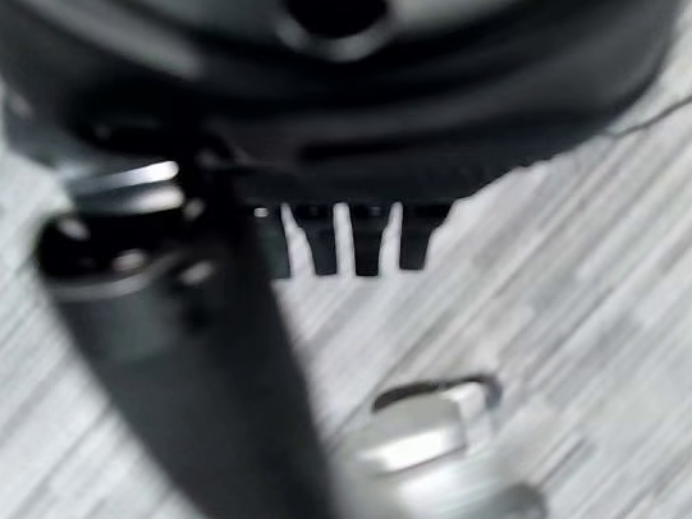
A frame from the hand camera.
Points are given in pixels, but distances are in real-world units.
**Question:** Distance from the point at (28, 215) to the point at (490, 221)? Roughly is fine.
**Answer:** About 80 centimetres.

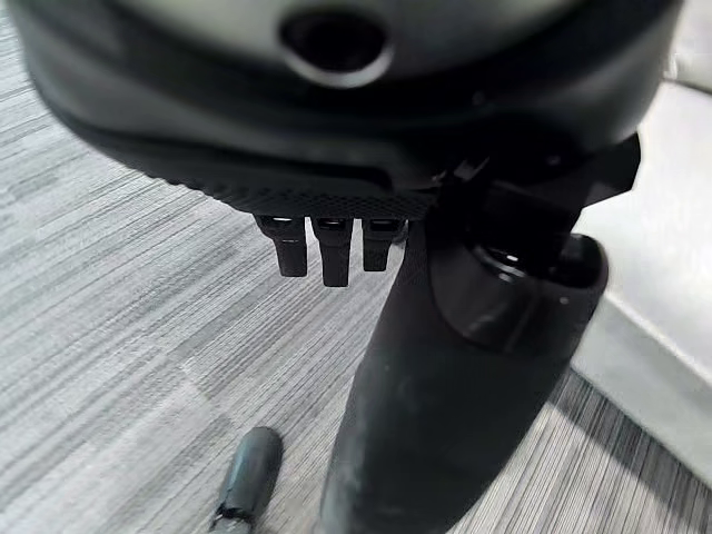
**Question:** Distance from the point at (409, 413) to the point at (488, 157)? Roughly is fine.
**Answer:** About 7 centimetres.

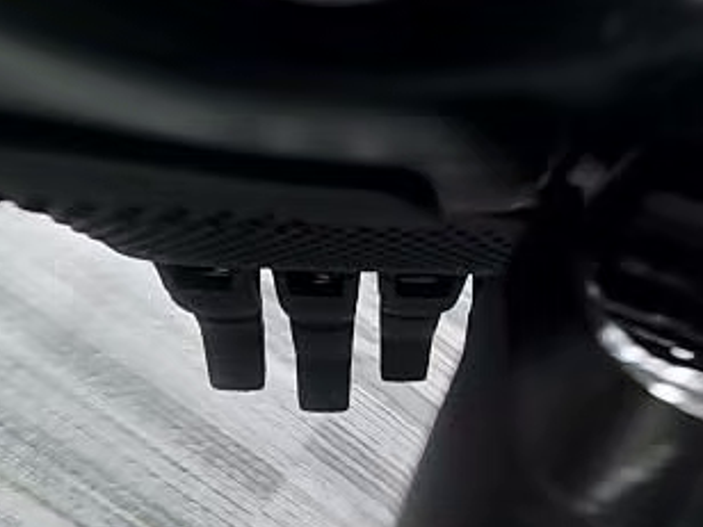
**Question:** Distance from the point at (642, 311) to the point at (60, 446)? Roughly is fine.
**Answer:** About 53 centimetres.

